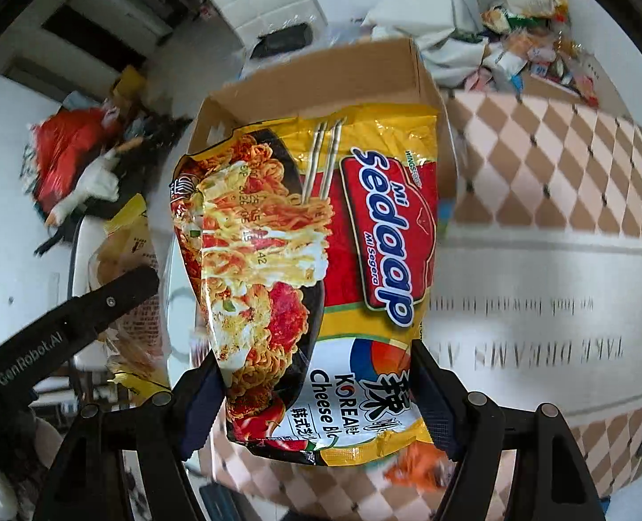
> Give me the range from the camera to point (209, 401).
approximately 8.3 centimeters
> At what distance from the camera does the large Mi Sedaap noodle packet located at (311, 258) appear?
approximately 9.7 centimeters
